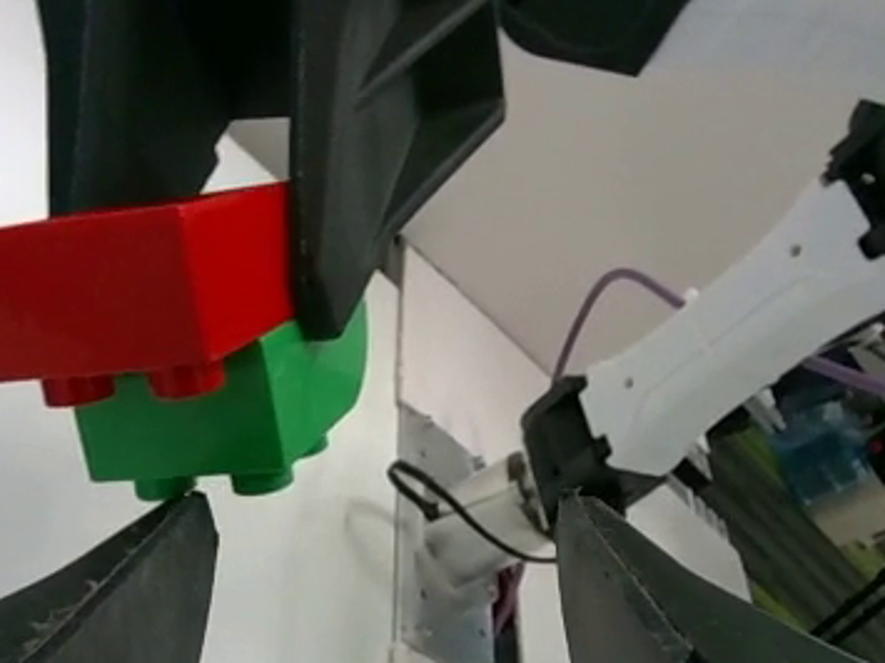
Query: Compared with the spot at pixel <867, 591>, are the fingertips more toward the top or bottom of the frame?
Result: top
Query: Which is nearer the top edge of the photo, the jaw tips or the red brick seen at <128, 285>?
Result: the red brick seen at <128, 285>
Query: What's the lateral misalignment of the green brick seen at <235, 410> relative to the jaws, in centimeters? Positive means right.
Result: -1.9
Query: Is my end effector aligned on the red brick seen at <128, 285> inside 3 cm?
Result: no
